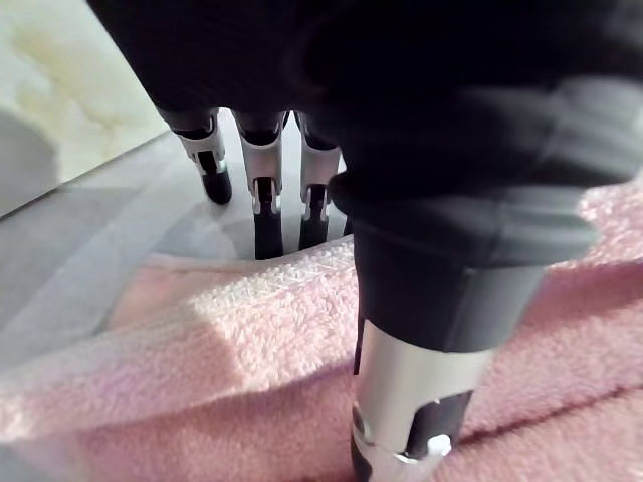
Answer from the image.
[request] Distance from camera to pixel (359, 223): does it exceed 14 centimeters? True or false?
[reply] False
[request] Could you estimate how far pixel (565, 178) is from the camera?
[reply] Approx. 4.9 centimeters
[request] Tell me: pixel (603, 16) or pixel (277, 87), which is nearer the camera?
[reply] Pixel (603, 16)
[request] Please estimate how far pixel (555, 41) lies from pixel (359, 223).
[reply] Approx. 3.8 centimeters
